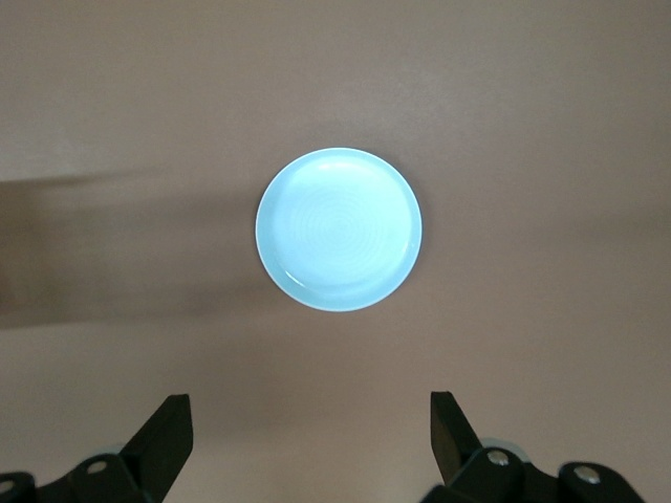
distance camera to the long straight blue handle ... long straight blue handle not visible
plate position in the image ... x=339, y=230
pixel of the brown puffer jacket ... brown puffer jacket not visible
